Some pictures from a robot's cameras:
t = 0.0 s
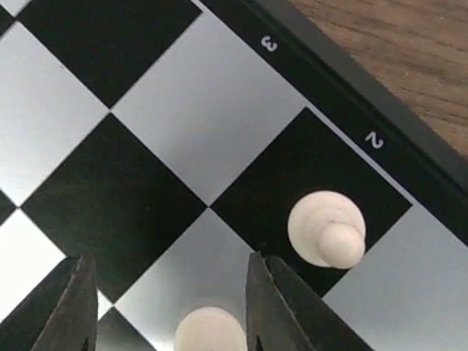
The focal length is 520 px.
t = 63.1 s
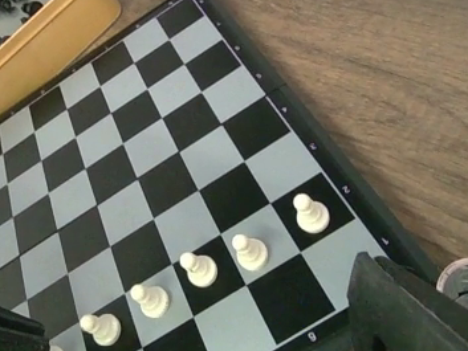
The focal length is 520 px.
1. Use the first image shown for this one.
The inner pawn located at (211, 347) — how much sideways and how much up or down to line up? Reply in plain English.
The offset is 9 mm right and 19 mm down.
